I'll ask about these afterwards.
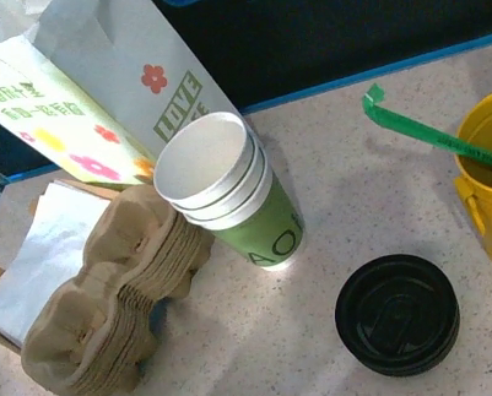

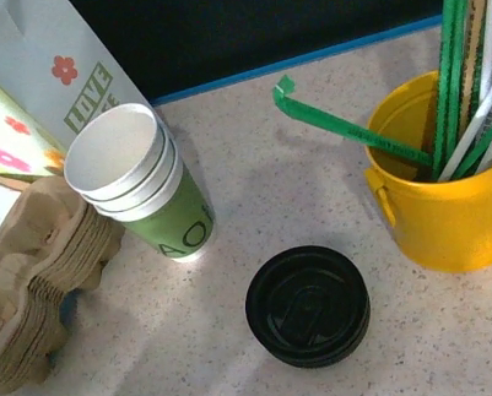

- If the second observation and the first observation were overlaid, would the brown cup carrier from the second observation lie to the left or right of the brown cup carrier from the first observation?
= left
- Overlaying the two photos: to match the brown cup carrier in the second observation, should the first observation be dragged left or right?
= left
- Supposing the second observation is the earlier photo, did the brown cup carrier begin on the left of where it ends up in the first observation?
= yes
